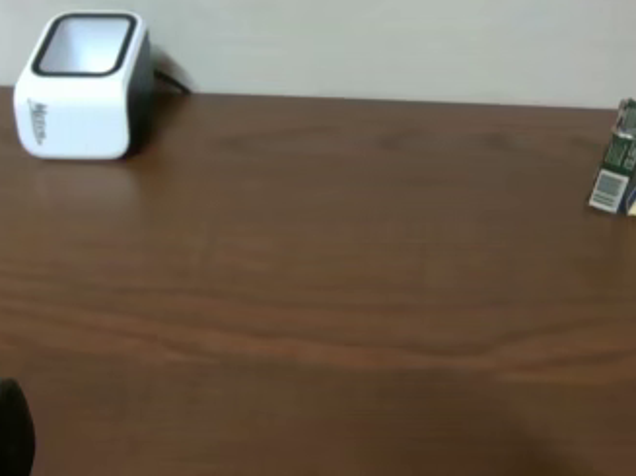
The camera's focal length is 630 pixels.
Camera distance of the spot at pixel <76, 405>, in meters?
0.311 meters
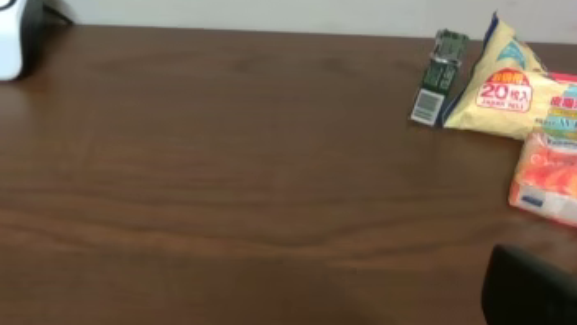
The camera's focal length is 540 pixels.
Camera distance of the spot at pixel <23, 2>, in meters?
0.437 meters
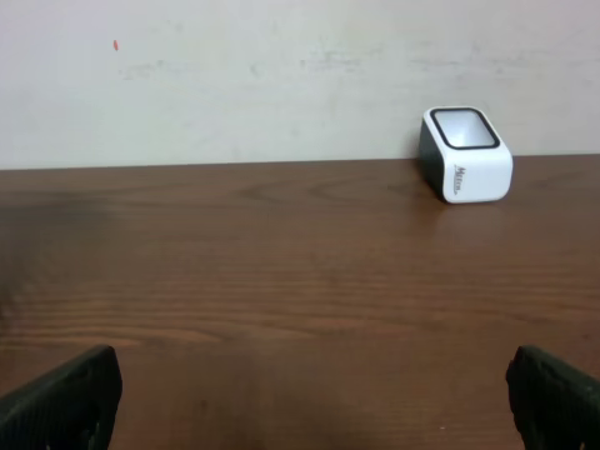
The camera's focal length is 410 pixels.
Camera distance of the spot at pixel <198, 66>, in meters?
0.531 meters
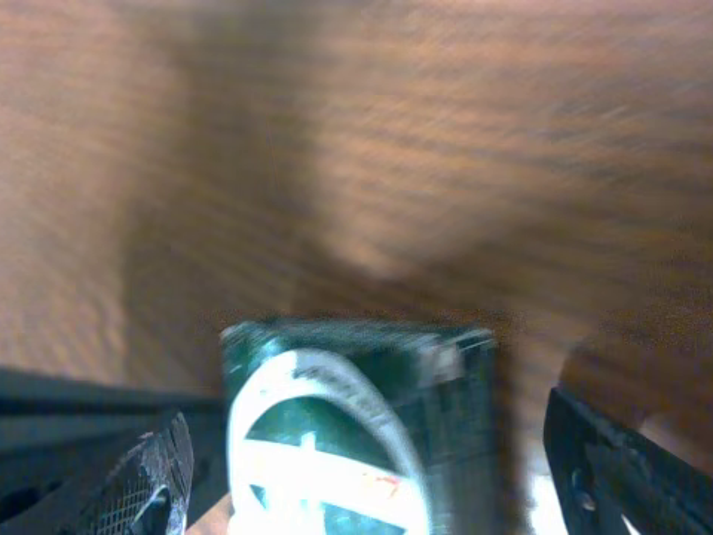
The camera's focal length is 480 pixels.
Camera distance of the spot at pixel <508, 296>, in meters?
0.102 meters
